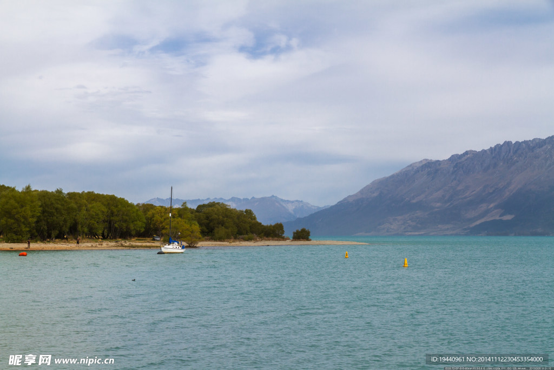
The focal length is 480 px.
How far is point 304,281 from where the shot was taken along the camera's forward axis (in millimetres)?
63281

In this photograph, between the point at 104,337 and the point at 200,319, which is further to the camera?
the point at 200,319

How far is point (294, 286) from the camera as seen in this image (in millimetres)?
57781

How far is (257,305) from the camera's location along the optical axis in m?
43.0

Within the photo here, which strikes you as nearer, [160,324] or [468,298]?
[160,324]

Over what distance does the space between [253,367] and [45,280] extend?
150 ft

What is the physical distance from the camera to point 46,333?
1180 inches

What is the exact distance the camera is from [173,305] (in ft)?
138

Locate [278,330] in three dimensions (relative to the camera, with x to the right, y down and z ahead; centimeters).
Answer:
(9, 983, 3228)

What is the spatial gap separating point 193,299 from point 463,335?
24695 mm

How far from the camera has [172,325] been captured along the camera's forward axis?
3331 centimetres

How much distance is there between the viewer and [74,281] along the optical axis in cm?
5894

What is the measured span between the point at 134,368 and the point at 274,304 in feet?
70.4

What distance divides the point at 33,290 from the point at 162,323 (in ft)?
78.1

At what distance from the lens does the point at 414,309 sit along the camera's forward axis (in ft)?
136

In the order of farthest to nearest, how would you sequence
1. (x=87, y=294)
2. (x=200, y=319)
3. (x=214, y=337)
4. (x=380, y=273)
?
(x=380, y=273), (x=87, y=294), (x=200, y=319), (x=214, y=337)

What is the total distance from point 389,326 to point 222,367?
14.8 metres

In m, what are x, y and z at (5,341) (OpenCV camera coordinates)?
(-15.92, 9.18, 28.05)

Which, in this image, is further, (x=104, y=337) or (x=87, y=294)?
(x=87, y=294)

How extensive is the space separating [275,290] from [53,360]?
1232 inches

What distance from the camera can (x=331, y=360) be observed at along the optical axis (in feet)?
83.7

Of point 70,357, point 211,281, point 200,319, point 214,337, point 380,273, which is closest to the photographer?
point 70,357

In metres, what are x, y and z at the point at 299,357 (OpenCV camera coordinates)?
(1.22, 9.36, 26.00)
